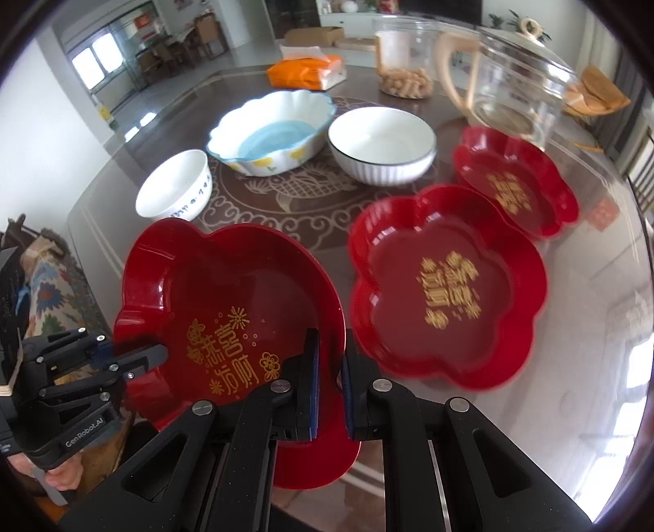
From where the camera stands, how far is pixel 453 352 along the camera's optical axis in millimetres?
181

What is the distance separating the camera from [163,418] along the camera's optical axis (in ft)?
0.384

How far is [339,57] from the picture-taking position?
1.222 feet

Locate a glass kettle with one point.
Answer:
(510, 73)

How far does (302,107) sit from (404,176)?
22.2 centimetres

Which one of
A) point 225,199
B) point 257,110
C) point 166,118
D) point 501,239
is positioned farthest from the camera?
point 166,118

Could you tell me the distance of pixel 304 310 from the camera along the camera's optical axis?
0.437ft

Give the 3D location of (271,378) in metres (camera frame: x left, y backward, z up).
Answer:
(0.030, -0.132, -0.061)

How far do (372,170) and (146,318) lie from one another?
221 mm

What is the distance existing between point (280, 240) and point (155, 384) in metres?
0.130

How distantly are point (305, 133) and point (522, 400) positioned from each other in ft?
1.346

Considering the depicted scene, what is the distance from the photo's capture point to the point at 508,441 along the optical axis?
0.142ft

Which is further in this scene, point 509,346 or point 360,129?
point 360,129

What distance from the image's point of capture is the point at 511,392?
158 millimetres

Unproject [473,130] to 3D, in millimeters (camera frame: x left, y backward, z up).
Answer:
(-192, -245, 180)

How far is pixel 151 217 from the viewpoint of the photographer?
0.776ft

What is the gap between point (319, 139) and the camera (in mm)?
273

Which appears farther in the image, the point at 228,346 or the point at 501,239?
the point at 501,239

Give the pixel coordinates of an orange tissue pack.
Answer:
[307,71]
